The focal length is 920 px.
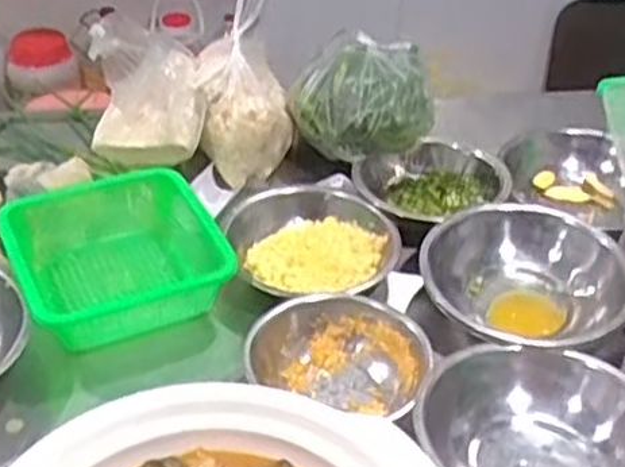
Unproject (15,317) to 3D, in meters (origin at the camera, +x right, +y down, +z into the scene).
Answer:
(-0.249, 0.071, 0.777)

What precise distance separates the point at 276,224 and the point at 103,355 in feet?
0.685

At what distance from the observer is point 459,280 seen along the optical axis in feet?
2.717

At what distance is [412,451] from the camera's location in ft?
2.098

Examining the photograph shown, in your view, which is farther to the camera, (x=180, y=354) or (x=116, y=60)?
(x=116, y=60)

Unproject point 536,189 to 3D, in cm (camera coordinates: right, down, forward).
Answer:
(24.8, -4.8, 100.5)

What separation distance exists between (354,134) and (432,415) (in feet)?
1.245

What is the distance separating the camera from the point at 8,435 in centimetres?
71.5

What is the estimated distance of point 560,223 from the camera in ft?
2.881

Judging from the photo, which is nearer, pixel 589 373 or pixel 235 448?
pixel 235 448

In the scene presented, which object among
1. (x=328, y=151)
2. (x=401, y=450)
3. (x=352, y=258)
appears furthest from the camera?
(x=328, y=151)

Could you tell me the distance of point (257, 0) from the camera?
997mm

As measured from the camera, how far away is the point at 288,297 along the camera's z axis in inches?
30.85

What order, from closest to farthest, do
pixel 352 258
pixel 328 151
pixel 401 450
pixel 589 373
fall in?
pixel 401 450 < pixel 589 373 < pixel 352 258 < pixel 328 151

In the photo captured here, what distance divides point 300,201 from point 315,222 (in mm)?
24

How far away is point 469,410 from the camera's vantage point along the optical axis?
0.699 m

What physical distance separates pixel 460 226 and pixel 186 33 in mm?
1345

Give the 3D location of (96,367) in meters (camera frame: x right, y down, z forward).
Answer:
(-0.182, 0.113, 0.779)

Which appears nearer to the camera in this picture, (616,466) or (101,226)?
(616,466)

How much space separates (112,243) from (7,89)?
174.8cm

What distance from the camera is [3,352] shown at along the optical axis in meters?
0.778

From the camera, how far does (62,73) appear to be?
222.4 cm

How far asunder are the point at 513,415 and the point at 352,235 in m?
0.259
